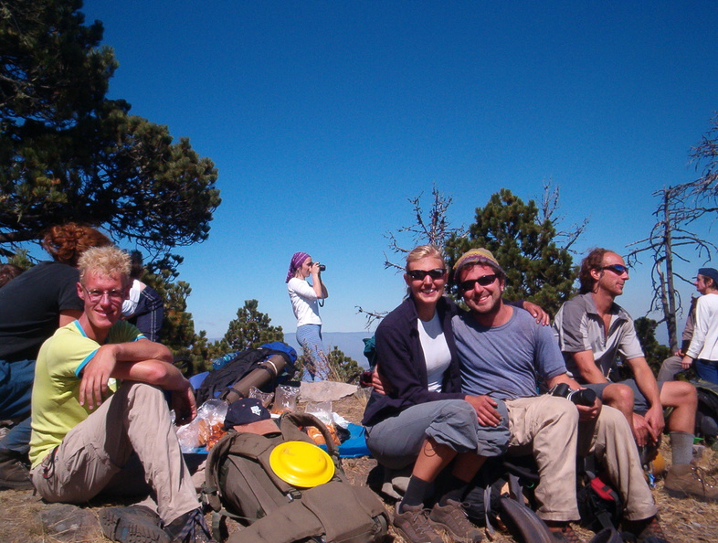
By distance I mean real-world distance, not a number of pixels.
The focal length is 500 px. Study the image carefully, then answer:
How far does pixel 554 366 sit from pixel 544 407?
0.40 metres

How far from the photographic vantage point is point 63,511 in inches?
90.8

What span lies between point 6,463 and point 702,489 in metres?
3.85

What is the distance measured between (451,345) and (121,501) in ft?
6.26

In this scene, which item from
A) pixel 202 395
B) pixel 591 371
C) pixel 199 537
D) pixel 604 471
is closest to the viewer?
pixel 199 537

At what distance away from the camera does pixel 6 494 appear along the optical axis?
8.49 feet

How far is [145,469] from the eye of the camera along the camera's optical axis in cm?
211

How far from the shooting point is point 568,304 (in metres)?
3.34

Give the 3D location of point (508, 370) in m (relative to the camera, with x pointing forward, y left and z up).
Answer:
(2.68, -0.81, -0.54)

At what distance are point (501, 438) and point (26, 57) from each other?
22.1 feet

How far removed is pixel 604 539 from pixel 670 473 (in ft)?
3.97

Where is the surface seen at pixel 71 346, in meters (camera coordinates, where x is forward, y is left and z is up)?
(2.15, 1.24, -0.32)

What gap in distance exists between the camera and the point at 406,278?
280 centimetres

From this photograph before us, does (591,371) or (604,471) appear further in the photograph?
(591,371)

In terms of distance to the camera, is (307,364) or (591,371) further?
(307,364)

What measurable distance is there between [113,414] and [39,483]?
0.56 metres

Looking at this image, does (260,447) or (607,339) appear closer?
(260,447)

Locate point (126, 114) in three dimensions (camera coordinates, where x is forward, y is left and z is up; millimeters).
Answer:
(7109, 3329, 2243)

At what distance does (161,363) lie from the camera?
2.27m

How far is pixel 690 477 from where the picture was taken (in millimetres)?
2895

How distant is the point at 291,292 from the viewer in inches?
241

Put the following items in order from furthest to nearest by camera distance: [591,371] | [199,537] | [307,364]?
1. [307,364]
2. [591,371]
3. [199,537]

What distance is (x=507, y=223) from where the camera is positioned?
19.9 ft
